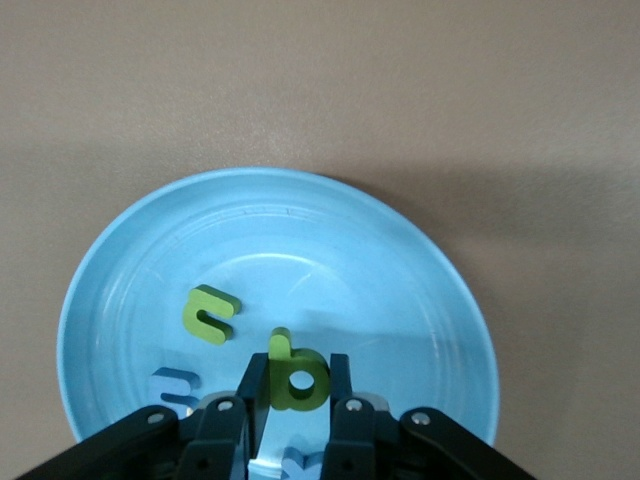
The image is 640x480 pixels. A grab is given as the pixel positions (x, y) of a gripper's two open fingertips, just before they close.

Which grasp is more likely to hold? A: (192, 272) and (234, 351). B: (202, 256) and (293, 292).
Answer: A

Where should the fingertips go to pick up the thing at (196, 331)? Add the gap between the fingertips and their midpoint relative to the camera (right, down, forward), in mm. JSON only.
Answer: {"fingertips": [[168, 295], [256, 331]], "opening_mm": 47, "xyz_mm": [-54, 34, 188]}

